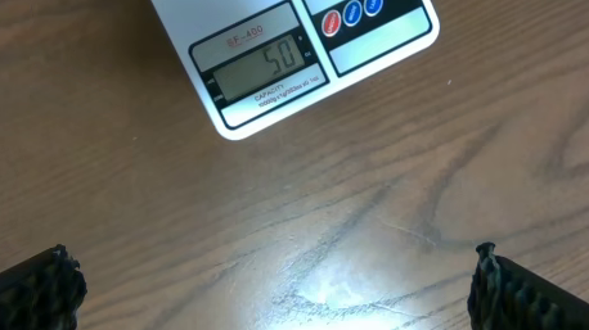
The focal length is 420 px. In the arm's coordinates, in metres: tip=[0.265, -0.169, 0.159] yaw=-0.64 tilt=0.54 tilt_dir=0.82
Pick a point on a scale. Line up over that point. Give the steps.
Scale: pixel (295, 8)
Where the gripper would land: (260, 207)
Offset right in the image ≈ 0.019 m
Offset up in the image ≈ 0.119 m
Image right, in the arm's axes = (cos(yaw), sin(yaw)) = (cos(-0.64), sin(-0.64)) = (0.802, -0.597)
Image up, in the arm's axes = (-sin(yaw), cos(yaw)) = (0.597, 0.802)
Move = offset right × image right + offset up × image up = 0.019 × (0.802, -0.597) + 0.119 × (0.597, 0.802) = (0.086, 0.084) m
Goal = tip + move = (0.265, -0.169) + (0.086, 0.084) = (0.351, -0.085) m
Distance to move = √(0.086² + 0.084²) = 0.120 m
Lined up before moving (within 0.02 m)? 0.120 ≥ 0.02, so no
